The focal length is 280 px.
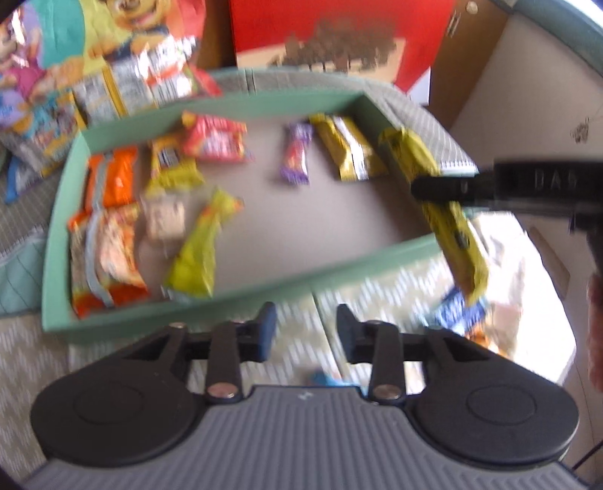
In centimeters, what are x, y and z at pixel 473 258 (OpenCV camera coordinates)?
(10.3, 1.0, 14.8)

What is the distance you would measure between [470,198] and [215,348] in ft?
0.447

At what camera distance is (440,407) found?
50mm

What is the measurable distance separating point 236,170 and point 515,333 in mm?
371

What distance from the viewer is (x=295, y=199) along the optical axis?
288mm

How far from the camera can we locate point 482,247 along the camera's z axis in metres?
0.302

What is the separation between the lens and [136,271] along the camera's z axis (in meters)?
0.214

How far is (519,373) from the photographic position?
0.054 m

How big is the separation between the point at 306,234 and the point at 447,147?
301 mm

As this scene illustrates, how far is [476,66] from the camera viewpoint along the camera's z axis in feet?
2.807

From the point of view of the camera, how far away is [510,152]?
967 millimetres

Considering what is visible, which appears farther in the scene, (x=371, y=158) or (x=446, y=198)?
(x=371, y=158)

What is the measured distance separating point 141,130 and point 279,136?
0.173m

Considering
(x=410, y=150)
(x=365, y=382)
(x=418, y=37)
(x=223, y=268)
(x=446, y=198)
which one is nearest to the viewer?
(x=446, y=198)

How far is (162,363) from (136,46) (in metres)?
0.363

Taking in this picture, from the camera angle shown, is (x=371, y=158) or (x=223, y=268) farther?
(x=371, y=158)

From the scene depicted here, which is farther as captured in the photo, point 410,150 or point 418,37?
point 418,37

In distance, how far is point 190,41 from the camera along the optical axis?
28.2 cm

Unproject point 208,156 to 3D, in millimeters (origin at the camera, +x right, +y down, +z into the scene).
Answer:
(-102, -90, 275)

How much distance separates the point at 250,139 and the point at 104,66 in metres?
0.220

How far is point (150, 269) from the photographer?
0.219m

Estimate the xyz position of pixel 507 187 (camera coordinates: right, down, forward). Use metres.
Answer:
(0.086, -0.023, 0.094)

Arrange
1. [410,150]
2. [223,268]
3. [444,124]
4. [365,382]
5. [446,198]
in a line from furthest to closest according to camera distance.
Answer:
[444,124] > [223,268] > [365,382] > [410,150] > [446,198]
